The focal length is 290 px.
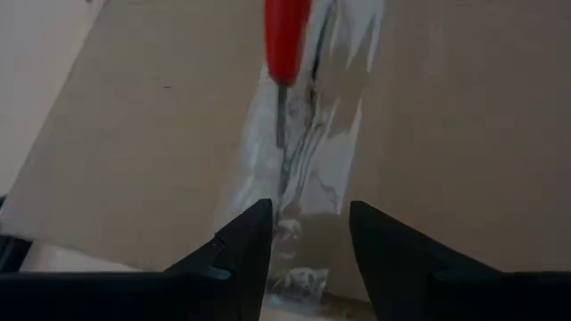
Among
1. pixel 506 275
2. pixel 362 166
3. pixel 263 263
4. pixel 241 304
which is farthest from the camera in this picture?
pixel 362 166

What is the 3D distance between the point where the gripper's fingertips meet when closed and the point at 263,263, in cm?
3.1

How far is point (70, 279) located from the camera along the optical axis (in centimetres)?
3.5

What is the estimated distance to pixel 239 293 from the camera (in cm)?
6.1

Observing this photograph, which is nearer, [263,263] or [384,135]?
[263,263]

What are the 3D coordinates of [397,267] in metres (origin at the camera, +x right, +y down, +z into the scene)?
(0.027, 0.026, 0.071)

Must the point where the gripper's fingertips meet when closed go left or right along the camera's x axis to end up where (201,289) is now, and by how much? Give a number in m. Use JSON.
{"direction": "left", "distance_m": 0.022}

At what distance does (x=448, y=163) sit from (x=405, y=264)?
77 millimetres

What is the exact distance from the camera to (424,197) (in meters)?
0.122

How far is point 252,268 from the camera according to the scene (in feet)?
0.234

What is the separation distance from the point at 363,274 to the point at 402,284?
0.025 metres

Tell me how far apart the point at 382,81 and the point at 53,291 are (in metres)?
0.136

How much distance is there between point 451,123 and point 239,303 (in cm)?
12.1

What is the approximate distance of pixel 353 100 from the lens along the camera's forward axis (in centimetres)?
13.1

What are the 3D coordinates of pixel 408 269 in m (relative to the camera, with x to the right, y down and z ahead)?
(0.028, 0.025, 0.067)

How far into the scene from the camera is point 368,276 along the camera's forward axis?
0.089 metres

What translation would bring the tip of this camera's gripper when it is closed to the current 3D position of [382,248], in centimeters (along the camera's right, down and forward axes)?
(1.6, 0.4, -3.0)

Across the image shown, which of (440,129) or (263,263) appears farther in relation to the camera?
(440,129)

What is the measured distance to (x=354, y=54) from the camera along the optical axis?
13.6 cm

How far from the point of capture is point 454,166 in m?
0.126

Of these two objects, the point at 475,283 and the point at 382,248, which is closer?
the point at 475,283

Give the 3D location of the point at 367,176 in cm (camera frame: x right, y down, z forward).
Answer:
(3.4, 0.6, 12.3)

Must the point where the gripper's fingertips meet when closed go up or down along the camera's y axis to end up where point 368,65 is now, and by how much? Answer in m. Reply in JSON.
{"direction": "up", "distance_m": 0.065}

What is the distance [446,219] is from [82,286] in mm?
124

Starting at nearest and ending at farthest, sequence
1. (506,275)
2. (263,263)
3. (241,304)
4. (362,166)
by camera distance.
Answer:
1. (506,275)
2. (241,304)
3. (263,263)
4. (362,166)

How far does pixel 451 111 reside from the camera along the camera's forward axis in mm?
134

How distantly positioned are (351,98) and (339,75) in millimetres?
12
